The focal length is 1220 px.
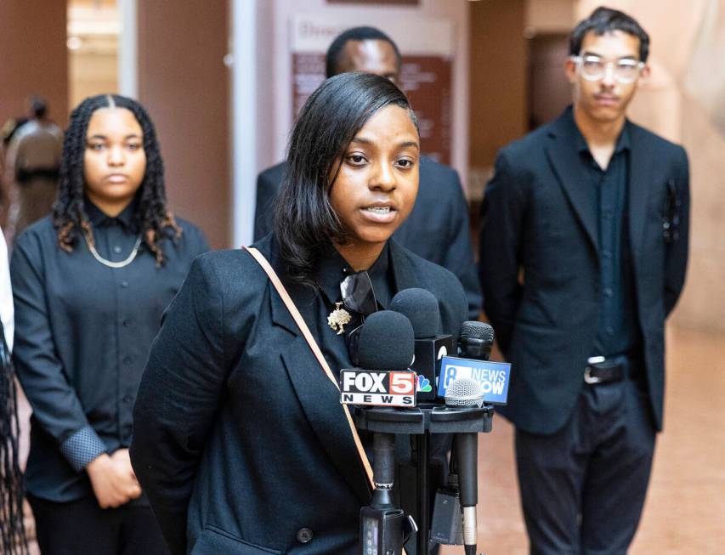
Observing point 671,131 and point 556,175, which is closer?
point 556,175

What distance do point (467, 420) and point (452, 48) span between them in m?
4.98

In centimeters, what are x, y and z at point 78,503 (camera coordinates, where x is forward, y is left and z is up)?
(375, 87, -70)

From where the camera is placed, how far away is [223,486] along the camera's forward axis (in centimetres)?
254

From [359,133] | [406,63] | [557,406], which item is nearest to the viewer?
[359,133]

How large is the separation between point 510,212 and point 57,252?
5.50 ft

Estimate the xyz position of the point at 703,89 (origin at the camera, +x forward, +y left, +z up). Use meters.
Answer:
(11.82, -3.31, 1.82)

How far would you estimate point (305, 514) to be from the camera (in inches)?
96.9

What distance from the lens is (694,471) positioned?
7277mm

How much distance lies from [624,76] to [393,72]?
2.67 ft

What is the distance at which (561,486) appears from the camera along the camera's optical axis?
4461 millimetres

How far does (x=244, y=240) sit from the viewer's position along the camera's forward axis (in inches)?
275

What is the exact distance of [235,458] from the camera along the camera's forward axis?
253 cm

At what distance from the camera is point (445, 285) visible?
277cm

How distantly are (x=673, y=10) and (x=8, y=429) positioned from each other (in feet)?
32.1

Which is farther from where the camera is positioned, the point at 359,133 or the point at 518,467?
the point at 518,467

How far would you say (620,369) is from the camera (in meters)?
4.38

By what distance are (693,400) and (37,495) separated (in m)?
6.57

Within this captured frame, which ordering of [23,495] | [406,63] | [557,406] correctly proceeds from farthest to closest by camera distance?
[406,63] > [557,406] > [23,495]

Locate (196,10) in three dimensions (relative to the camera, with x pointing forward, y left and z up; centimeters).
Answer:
(848, 115, 186)

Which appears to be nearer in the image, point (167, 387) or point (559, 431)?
point (167, 387)

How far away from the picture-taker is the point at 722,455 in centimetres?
762

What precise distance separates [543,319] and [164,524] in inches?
83.3
